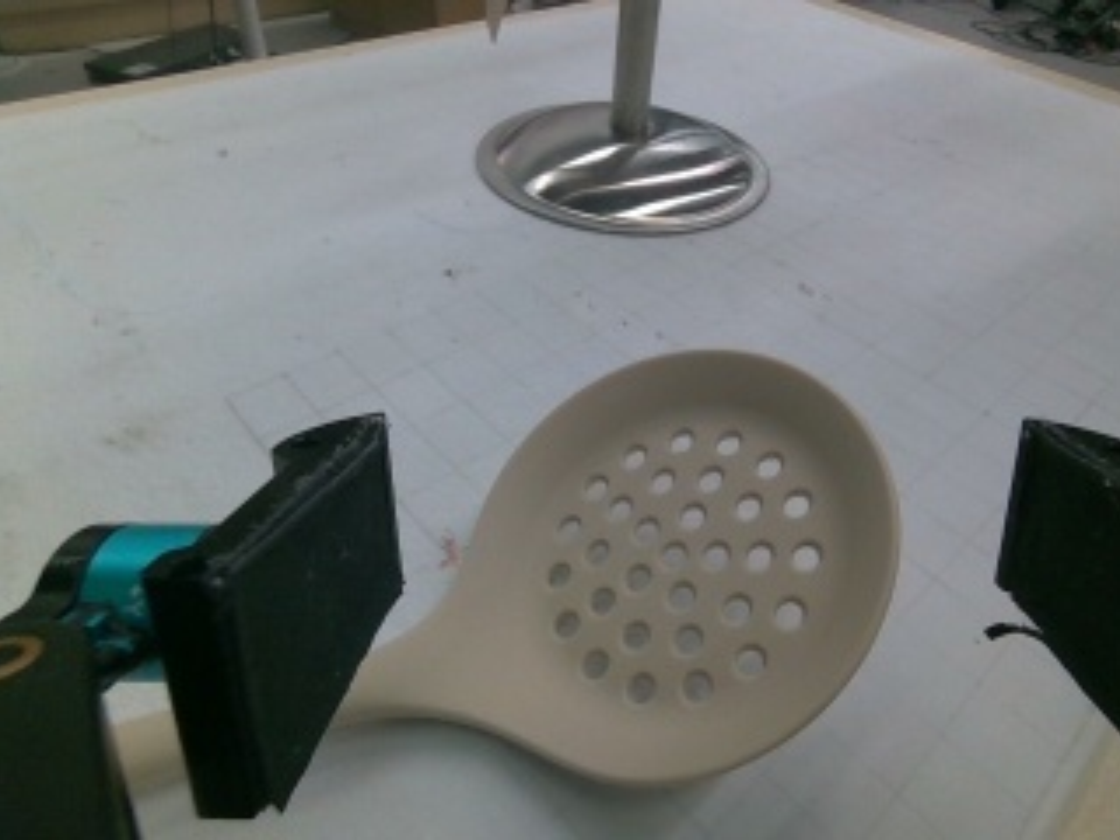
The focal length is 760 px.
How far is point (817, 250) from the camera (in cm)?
34.4
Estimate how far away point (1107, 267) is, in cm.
35.6
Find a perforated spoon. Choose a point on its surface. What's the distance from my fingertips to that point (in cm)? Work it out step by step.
Where the fingertips would meet: pixel (688, 469), depth ~ 11.4 cm
Perforated spoon: pixel (652, 624), depth ~ 17.4 cm
Forward = object depth - fingertip depth = 17.4 - 11.4 = 6.0 cm
Right of the fingertips ~ -0.3 cm
Down from the fingertips ~ 4.0 cm
Distance = sqrt(forward**2 + right**2 + down**2) = sqrt(6.0**2 + (-0.3)**2 + 4.0**2) = 7.2 cm
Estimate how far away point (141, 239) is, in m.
0.31
